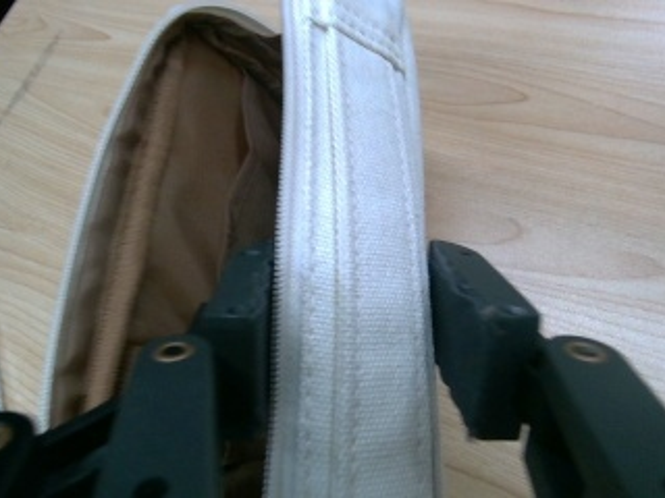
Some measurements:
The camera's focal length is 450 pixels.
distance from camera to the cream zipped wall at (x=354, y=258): 7.7 cm
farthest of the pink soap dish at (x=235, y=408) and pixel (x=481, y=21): Pink soap dish not found
